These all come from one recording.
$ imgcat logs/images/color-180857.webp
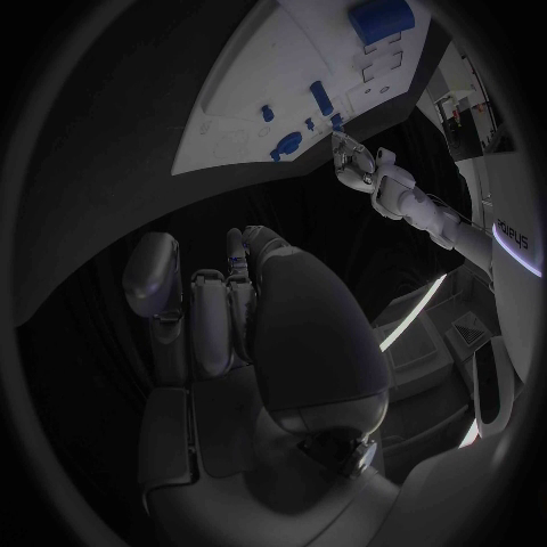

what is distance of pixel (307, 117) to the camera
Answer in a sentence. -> It's about 22.9cm away.
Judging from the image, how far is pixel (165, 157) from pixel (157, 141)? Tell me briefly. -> Just about 3.6cm.
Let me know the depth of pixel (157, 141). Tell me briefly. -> 12.2cm or so.
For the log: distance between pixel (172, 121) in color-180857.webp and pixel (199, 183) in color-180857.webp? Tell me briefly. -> Roughly 17.9cm in a straight line.
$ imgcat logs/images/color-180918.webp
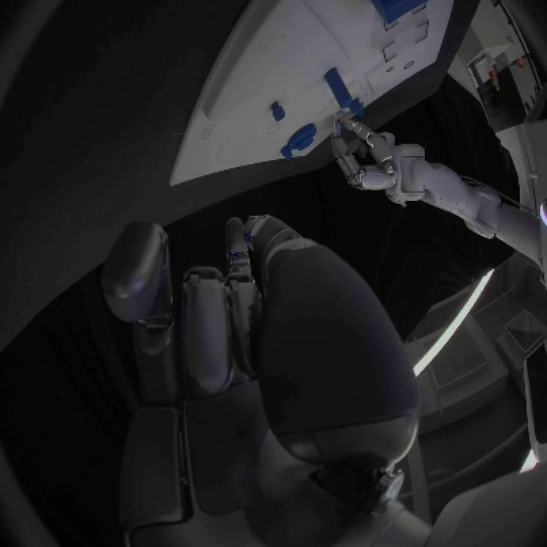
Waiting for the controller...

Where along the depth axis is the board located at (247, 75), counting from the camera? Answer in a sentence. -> It's roughly 11.0cm from the lens.
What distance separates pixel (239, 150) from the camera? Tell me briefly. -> Depth: 25.1cm.
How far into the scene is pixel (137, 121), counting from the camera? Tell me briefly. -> Somewhere near 10.4cm.
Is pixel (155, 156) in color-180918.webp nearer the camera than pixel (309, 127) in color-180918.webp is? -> yes
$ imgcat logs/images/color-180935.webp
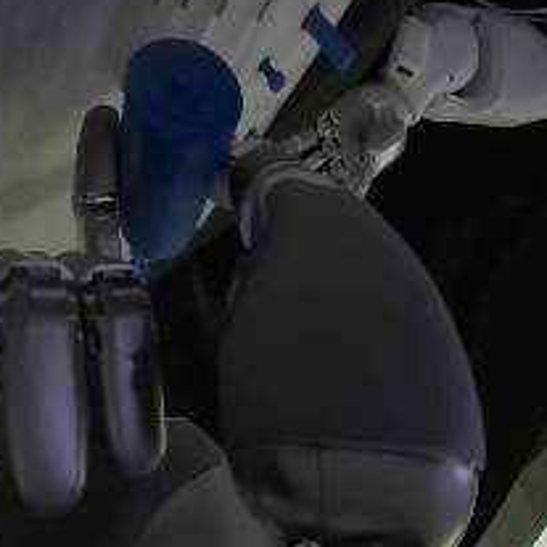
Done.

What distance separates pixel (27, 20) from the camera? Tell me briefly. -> Maybe 8.3cm.
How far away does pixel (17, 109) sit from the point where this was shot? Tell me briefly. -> Close to 10.4cm.
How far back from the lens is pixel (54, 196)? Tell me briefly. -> Maybe 15.9cm.
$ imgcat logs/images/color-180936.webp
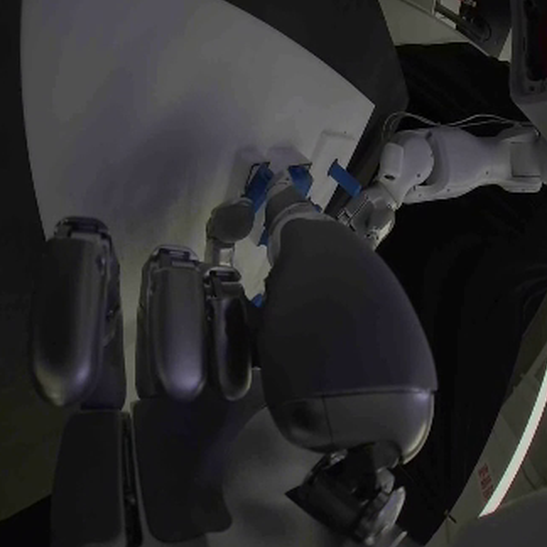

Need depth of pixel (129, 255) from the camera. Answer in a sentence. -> That's 11.4cm.
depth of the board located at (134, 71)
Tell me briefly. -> Looks like 6.2cm.
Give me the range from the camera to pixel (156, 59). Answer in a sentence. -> It's roughly 6.6cm from the lens.
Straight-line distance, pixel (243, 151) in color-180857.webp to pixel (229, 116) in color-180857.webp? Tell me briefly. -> Around 12.7cm, point to point.
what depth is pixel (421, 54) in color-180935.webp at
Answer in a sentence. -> Pixel (421, 54) in color-180935.webp sits about 36.5cm away.
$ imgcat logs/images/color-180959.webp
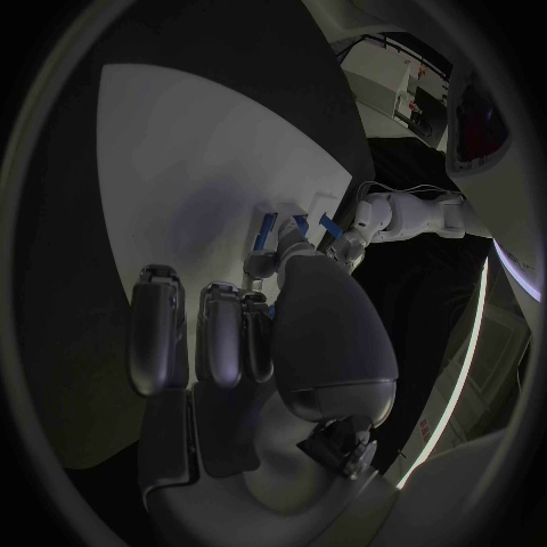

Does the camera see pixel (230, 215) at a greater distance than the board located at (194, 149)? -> yes
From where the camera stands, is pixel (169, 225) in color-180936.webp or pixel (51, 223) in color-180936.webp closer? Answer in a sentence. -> The nearer one is pixel (51, 223) in color-180936.webp.
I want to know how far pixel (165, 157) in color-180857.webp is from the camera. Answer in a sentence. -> The depth is 15.6cm.
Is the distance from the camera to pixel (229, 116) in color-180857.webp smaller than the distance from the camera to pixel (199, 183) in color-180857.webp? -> yes
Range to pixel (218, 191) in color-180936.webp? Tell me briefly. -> Maybe 14.6cm.
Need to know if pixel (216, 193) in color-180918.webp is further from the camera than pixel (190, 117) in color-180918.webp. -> yes
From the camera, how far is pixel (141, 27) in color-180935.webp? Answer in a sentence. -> It's about 12.2cm away.
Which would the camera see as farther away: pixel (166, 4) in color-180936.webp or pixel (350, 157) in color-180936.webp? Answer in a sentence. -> It would be pixel (350, 157) in color-180936.webp.
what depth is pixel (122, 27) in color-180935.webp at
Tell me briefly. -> Looks like 12.1cm.
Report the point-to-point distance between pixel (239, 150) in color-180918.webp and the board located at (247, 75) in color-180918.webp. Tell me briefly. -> Roughly 14.6cm.
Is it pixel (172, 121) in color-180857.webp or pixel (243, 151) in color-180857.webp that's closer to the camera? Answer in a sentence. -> It's pixel (172, 121) in color-180857.webp.
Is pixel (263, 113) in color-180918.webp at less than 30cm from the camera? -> yes
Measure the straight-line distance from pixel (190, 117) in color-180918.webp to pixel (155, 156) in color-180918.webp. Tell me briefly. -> About 5.2cm, straight-line.
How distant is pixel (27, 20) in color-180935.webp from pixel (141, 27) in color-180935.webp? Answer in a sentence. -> My estimate is 5.0cm.
